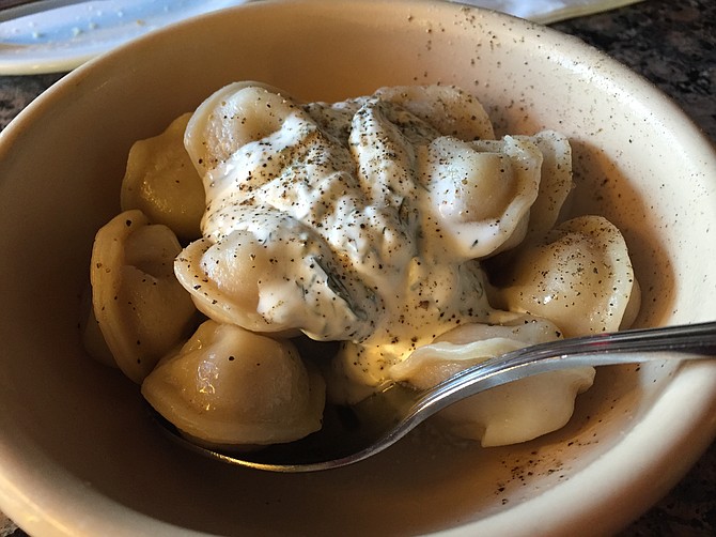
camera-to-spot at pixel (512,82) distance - 256 millimetres
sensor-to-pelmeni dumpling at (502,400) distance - 212 millimetres
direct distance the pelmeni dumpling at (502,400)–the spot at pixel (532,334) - 15 millimetres
